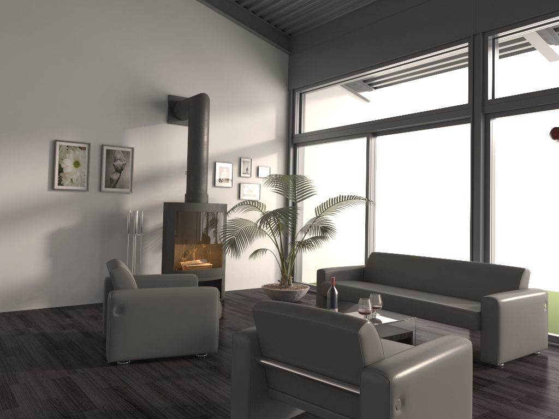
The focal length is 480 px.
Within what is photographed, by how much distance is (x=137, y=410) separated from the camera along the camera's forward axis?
2.78 meters

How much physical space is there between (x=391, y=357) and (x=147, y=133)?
4.93 meters

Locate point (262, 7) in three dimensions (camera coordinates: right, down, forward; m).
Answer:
(-0.24, -2.68, 7.05)

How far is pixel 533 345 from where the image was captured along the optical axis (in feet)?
13.0

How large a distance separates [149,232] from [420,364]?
187 inches

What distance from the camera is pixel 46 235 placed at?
5.51 meters

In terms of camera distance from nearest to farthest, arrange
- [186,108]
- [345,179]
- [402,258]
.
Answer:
[402,258] → [186,108] → [345,179]

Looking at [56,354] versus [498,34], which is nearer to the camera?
[56,354]

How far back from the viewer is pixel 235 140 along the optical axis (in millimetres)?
7058

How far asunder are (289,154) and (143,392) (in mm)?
5009

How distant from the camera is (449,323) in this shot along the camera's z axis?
3.93 metres

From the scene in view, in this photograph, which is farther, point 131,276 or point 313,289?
point 313,289

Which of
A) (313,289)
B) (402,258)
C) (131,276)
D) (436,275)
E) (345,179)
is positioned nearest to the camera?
(131,276)

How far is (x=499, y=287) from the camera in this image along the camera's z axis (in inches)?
169

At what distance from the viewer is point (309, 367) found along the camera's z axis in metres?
2.26

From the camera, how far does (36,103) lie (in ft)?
18.0

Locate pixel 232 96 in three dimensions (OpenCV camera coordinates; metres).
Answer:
(-0.69, -1.38, 7.04)

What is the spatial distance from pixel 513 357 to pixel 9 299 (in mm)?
5005

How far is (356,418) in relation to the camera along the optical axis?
84.0 inches

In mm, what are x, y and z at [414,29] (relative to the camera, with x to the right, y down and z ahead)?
(1594, -1916, 5732)

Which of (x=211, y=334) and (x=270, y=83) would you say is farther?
(x=270, y=83)

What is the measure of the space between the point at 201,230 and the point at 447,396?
407 cm

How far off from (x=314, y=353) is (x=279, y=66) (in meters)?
5.99
